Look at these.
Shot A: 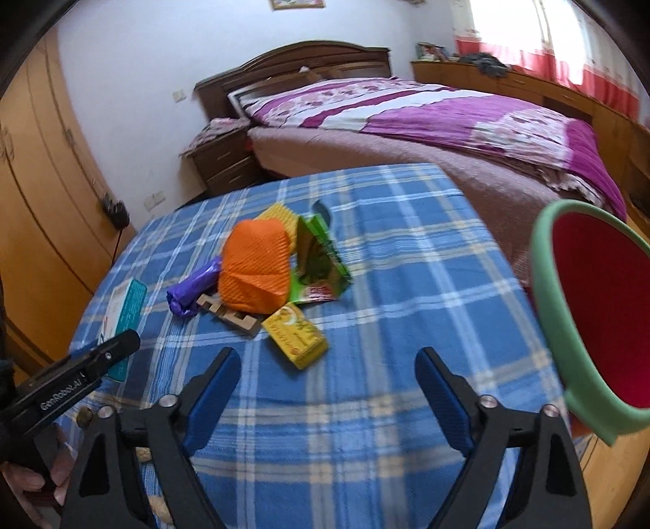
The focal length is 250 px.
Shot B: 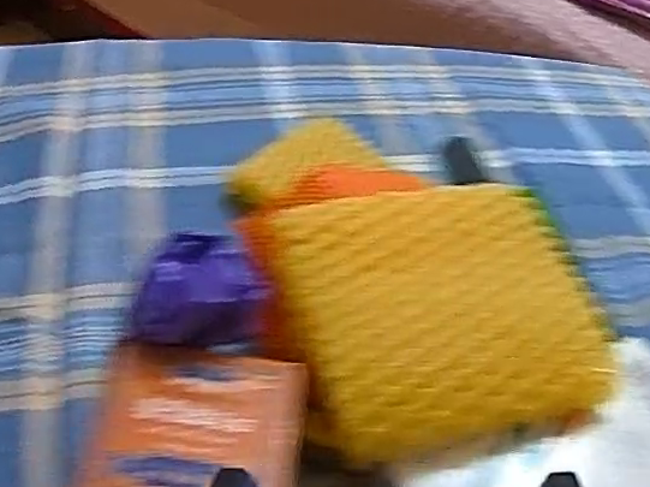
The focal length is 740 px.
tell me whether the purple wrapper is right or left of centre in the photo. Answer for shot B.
Left

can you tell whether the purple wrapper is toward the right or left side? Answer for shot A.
Left

